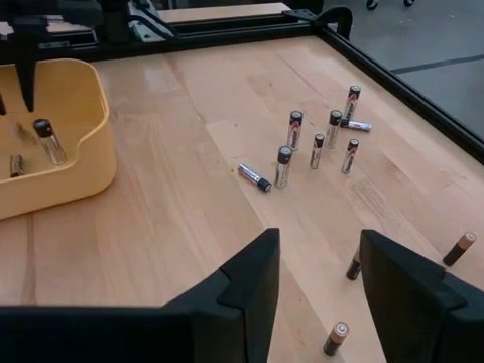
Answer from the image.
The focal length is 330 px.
Q1. gap between jaw tips and the yellow tray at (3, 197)? Roughly is fine. Reply in plain English.
A1. 29 cm.

Q2. How far is it from the fingertips to the silver battery at (283, 151)? Roughly is fine. Reply in plain English.
A2. It's 22 cm.

